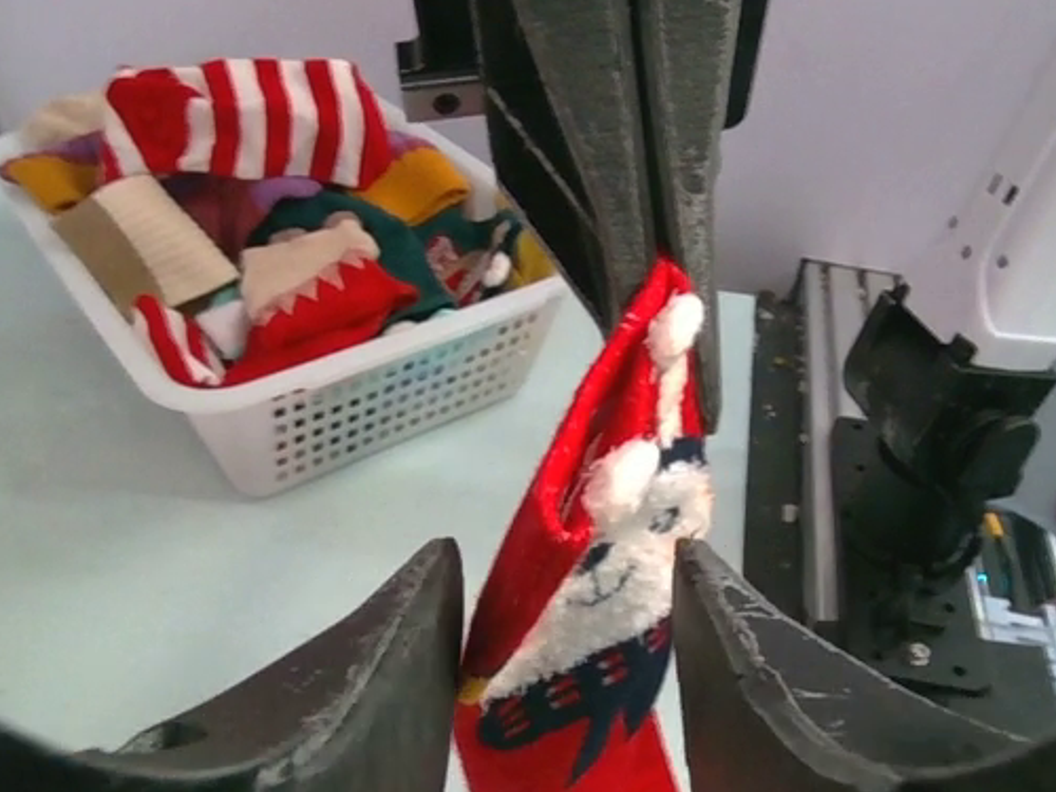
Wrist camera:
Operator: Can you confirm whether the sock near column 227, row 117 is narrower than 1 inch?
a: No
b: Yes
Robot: a
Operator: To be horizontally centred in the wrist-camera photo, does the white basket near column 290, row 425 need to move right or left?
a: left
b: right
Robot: b
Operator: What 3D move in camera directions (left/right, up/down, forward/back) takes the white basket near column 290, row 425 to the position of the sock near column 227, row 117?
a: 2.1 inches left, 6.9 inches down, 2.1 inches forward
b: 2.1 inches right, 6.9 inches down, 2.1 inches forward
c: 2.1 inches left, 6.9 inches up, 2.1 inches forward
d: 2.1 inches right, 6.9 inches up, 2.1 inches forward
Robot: c
